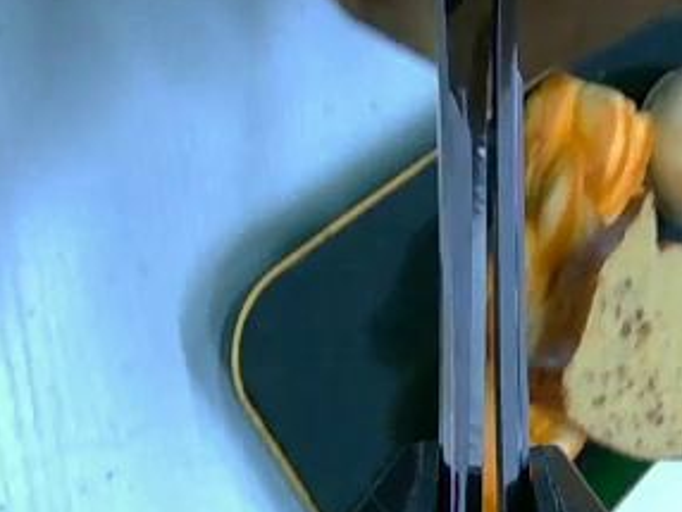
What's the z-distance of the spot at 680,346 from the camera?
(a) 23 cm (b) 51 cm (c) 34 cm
c
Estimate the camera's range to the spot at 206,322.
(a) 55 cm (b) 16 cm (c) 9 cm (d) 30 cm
d
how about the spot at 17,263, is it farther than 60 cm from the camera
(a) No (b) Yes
a
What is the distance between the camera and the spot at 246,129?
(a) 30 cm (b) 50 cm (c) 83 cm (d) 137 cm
a
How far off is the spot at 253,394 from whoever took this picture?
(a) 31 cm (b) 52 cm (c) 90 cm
a
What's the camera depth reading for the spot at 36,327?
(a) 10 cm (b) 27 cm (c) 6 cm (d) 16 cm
b
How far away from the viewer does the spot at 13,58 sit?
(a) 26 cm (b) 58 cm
a
